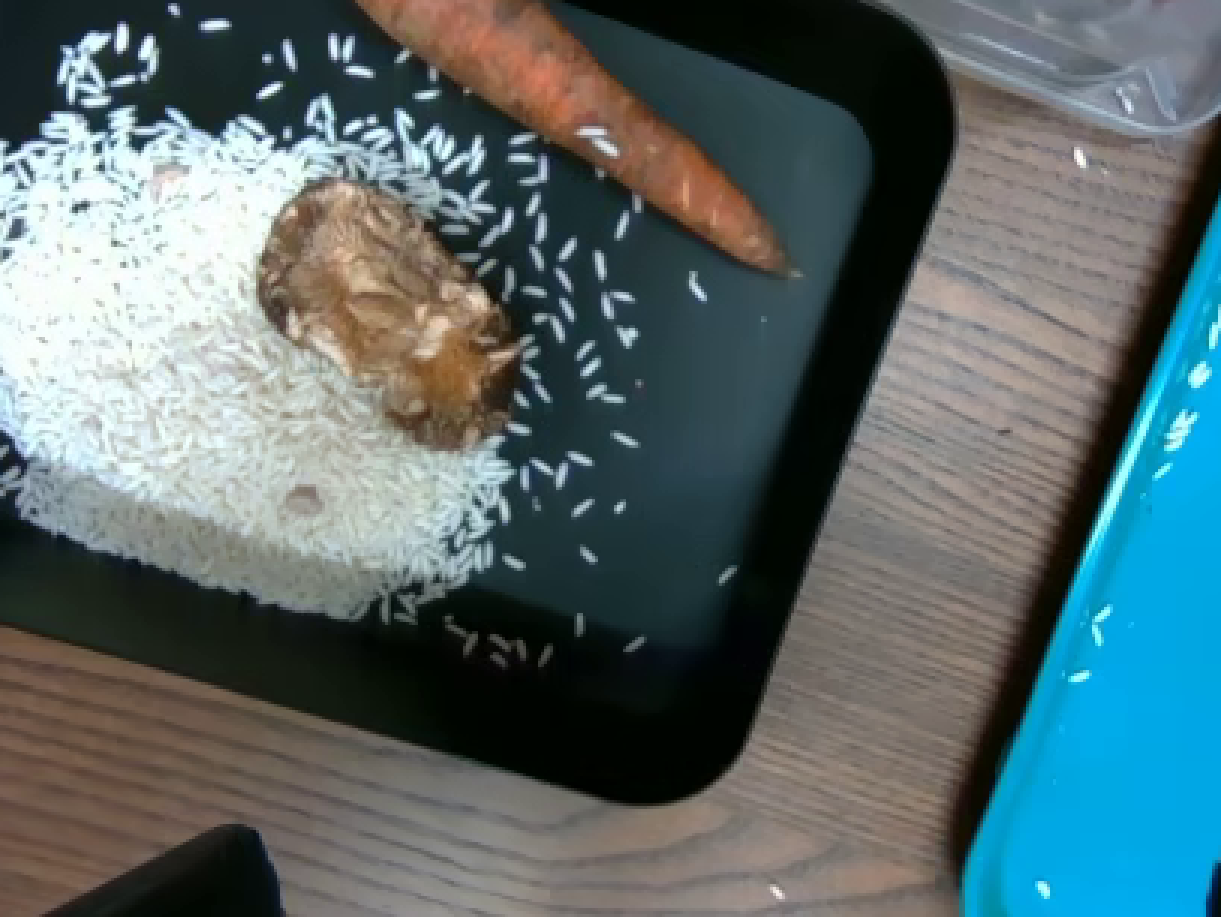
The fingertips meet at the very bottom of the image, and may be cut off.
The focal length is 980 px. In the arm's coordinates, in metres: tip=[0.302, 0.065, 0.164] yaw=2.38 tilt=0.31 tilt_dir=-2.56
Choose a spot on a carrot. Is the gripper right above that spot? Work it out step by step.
Carrot: pixel (491, 37)
Spot straight below the gripper: (695, 566)
Gap right in the picture: about -0.046 m
Gap up in the picture: about 0.125 m
Picture right, in the arm's axes = (cos(yaw), sin(yaw)) = (cos(2.38), sin(2.38)) = (-0.724, 0.690)
Picture up, in the arm's axes = (-sin(yaw), cos(yaw)) = (-0.690, -0.724)
Move = gap right * picture right + gap up * picture up = -0.046 * (-0.724, 0.690) + 0.125 * (-0.690, -0.724) = (-0.053, -0.122) m
Target = tip + move = (0.302, 0.065) + (-0.053, -0.122) = (0.249, -0.057) m
Distance to move = sqrt((-0.053)^2 + (-0.122)^2) = 0.133 m
Lined up (within 0.02 m)? 0.133 >= 0.02, so no
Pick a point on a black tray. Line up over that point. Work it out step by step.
Black tray: pixel (792, 76)
Spot straight below the gripper: (695, 566)
Gap right in the picture: about 0.023 m
Gap up in the picture: about 0.123 m
Picture right, in the arm's axes = (cos(yaw), sin(yaw)) = (cos(2.38), sin(2.38)) = (-0.724, 0.690)
Picture up, in the arm's axes = (-sin(yaw), cos(yaw)) = (-0.690, -0.724)
Move = gap right * picture right + gap up * picture up = 0.023 * (-0.724, 0.690) + 0.123 * (-0.690, -0.724) = (-0.102, -0.073) m
Target = tip + move = (0.302, 0.065) + (-0.102, -0.073) = (0.200, -0.008) m
Distance to move = sqrt((-0.102)^2 + (-0.073)^2) = 0.125 m
Already lined up (within 0.02 m)? 0.125 >= 0.02, so no
